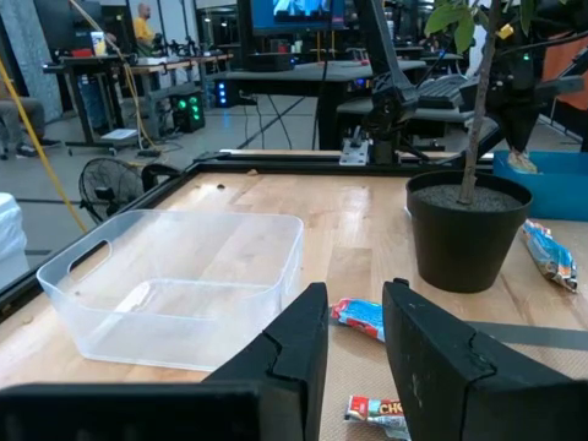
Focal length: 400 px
### Could you work out the distance between the surface at (61, 90) and the surface at (150, 327) in inches? Round it.
About 181 inches

### Could you work out the distance between the surface at (196, 28) and the surface at (237, 277) in inches? Round it.
About 152 inches

### Could you work out the distance between the surface at (379, 28) and the surface at (391, 381) in inches? Round it.
About 23 inches

### Work out how far the surface at (391, 381) is from the camera's viewpoint. In inches, please. Round it.
About 12 inches

### I want the depth gap: how far behind the surface at (150, 327) is the surface at (379, 28) in inches? Round it.
About 14 inches

